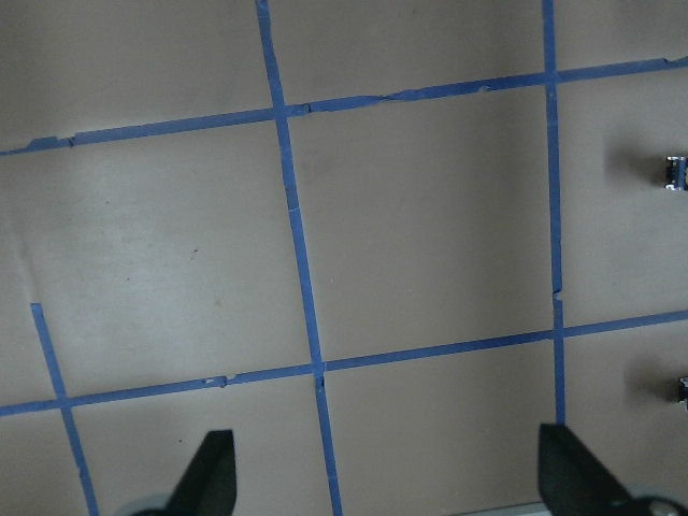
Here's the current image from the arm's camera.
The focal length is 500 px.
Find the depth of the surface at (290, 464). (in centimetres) Approximately 51.1 cm
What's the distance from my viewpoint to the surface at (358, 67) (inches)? Approximately 16.8 in
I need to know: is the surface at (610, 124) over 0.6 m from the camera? No
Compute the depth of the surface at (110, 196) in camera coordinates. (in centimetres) Approximately 44.0 cm
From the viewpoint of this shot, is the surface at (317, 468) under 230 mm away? No
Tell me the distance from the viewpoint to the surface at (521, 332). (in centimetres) Approximately 49.1 cm
